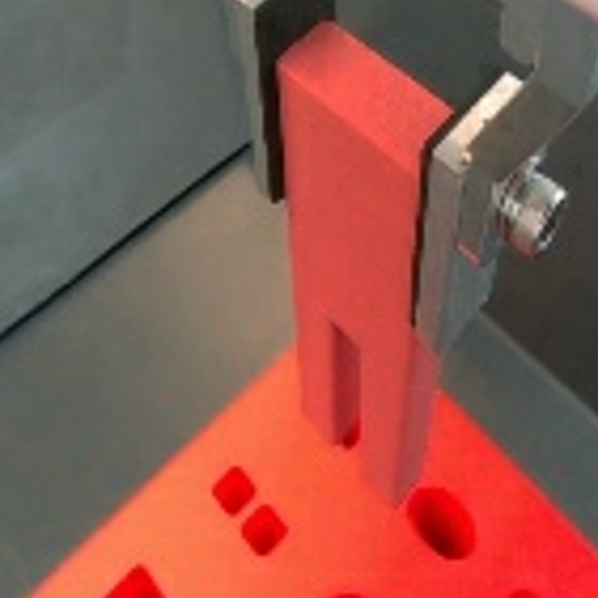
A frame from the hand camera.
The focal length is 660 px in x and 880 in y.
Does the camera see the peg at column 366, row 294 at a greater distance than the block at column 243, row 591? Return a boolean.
False

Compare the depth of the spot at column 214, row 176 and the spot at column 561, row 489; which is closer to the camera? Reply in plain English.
The spot at column 561, row 489 is closest.

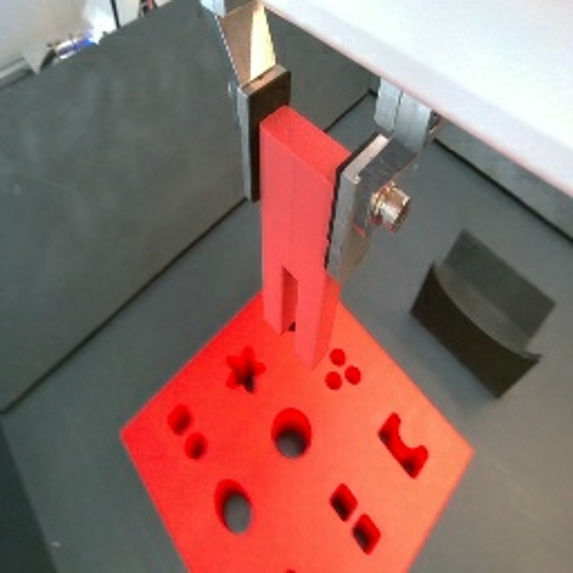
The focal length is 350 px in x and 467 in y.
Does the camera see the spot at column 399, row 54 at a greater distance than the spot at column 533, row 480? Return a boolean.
False

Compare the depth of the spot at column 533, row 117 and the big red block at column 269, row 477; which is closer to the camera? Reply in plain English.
The spot at column 533, row 117 is closest.

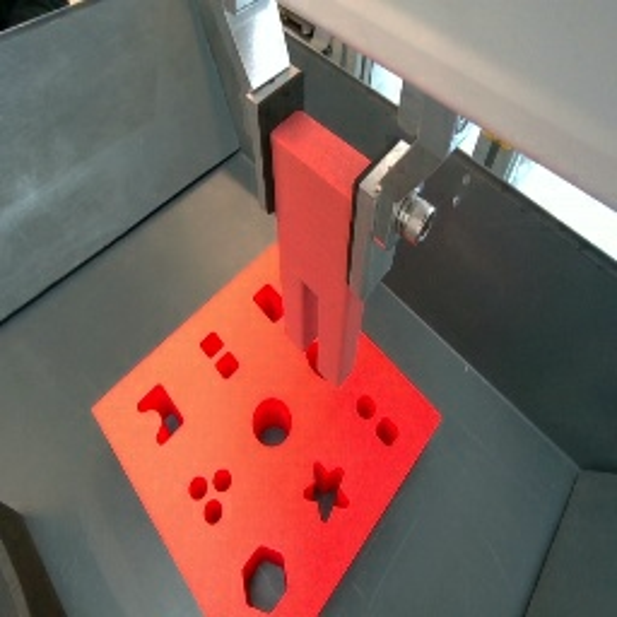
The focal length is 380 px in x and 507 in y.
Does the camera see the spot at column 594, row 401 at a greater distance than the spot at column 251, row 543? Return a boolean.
True

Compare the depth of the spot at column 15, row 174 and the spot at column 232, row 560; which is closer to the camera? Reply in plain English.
The spot at column 232, row 560 is closest.

